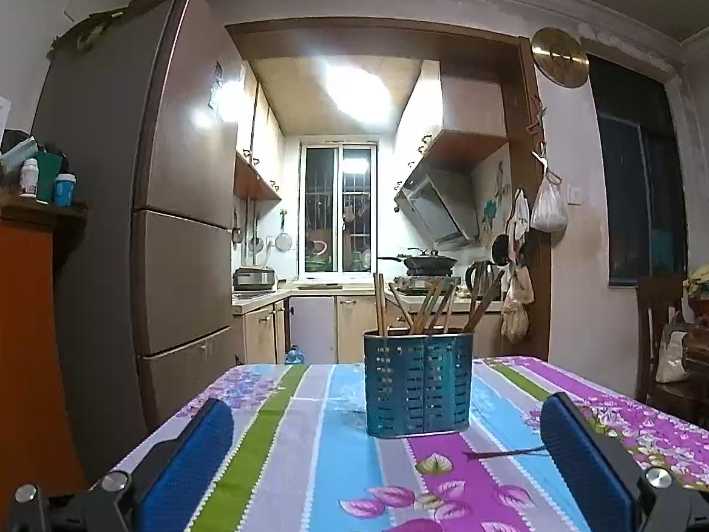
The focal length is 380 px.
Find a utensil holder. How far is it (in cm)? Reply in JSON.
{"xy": [417, 377], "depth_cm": 45.0}
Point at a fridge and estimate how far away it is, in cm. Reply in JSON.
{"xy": [130, 102], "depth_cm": 65.2}
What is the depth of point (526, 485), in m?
0.315
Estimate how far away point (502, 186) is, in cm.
180.9
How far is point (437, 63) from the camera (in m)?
1.608
